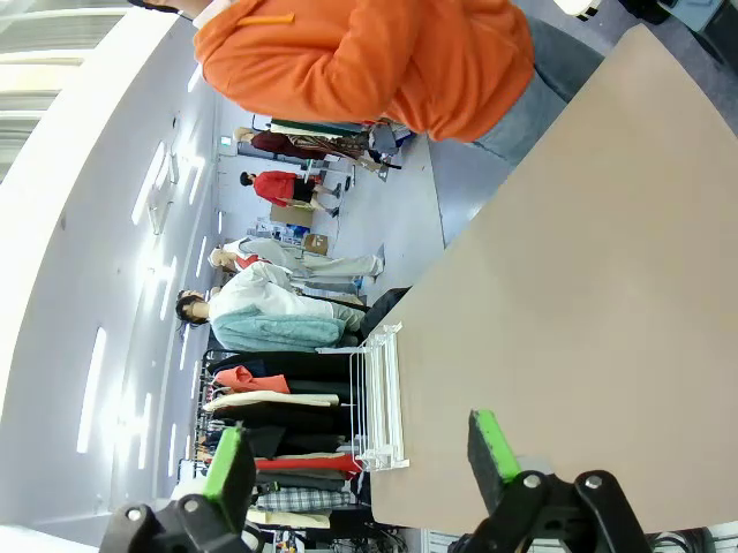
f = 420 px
I'd like to know how much farther the surface at [467, 47] is than the surface at [687, 500] from where the camera is. Use centimeters.
31.0 cm
Would you say the surface at [426, 80] sits under 200 cm away from the camera? True or false?
true
What's the depth of the surface at [170, 519] in this frame? Use centimeters.
10.0 cm
